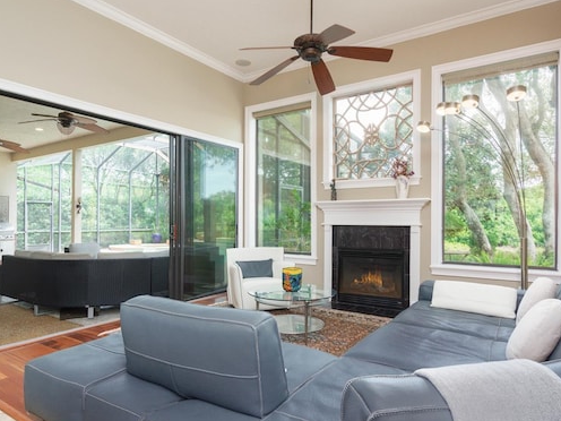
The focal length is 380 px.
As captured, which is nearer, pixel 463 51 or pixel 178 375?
pixel 178 375

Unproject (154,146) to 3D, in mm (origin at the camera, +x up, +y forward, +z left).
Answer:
(1583, 9324, 3114)

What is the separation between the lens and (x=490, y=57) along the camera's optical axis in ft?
13.4

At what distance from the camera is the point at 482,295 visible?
121 inches

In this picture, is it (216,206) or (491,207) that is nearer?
(491,207)

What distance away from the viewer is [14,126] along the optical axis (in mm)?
7633

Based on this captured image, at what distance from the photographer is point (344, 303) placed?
4.90m

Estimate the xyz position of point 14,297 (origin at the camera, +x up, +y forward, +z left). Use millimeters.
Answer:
(-1041, 4612, 3217)

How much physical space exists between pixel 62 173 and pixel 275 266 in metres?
8.02

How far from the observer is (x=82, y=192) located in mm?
8901

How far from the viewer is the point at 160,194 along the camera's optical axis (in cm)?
966

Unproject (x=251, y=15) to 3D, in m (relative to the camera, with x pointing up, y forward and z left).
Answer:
(2.16, 4.14, 0.32)

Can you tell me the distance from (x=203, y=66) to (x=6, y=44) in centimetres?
246

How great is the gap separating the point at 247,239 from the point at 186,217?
45.9 inches

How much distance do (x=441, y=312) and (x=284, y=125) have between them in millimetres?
3621

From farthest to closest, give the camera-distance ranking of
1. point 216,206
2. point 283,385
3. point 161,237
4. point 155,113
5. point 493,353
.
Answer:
point 161,237
point 216,206
point 155,113
point 493,353
point 283,385

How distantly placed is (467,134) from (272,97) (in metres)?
2.76

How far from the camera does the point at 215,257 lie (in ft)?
18.0

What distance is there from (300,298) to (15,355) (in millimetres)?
2379

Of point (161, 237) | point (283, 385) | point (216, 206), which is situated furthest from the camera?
point (161, 237)

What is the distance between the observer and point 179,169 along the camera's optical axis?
492cm

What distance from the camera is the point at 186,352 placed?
1.42m
